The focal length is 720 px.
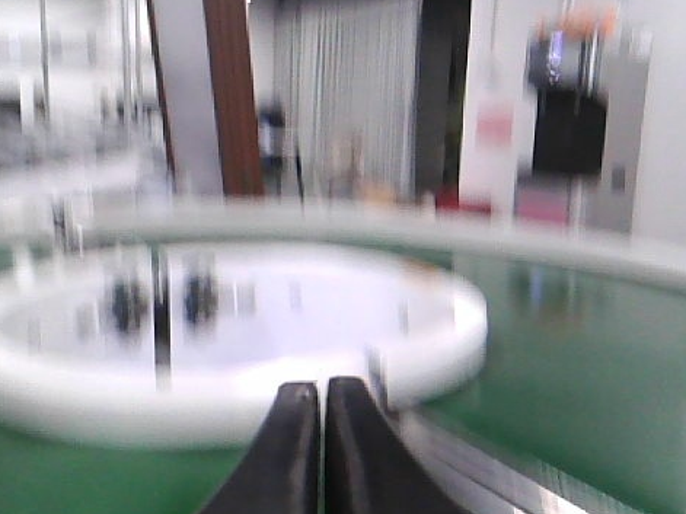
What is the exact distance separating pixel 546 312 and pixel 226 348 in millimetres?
493

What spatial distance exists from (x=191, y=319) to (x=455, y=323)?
0.467m

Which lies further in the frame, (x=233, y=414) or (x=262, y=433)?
(x=233, y=414)

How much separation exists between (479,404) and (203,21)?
1.589 m

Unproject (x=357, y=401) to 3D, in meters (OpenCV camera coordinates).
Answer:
(0.002, 0.022, 0.109)

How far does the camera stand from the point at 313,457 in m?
0.096

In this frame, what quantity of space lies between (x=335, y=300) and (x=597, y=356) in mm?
411

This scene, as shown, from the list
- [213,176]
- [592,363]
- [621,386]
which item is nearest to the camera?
[621,386]

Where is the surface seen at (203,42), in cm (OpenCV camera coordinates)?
(-39.3, -60.4, 202.1)

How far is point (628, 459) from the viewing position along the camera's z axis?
614 millimetres

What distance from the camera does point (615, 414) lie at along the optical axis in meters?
0.704

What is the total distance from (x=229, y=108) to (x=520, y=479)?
1644 mm

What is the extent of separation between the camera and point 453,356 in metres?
0.748

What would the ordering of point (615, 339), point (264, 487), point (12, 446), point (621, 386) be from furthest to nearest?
point (615, 339)
point (621, 386)
point (12, 446)
point (264, 487)

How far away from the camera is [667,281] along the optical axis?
1274 millimetres

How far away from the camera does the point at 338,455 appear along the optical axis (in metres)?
0.096

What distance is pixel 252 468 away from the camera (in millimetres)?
89

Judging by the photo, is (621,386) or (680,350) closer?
(621,386)

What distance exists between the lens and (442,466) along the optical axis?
588 mm

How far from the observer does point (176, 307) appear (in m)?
1.109

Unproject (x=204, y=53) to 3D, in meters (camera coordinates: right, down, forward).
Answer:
(-0.389, -0.576, 2.024)

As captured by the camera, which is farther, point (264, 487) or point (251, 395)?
point (251, 395)

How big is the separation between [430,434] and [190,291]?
566 mm
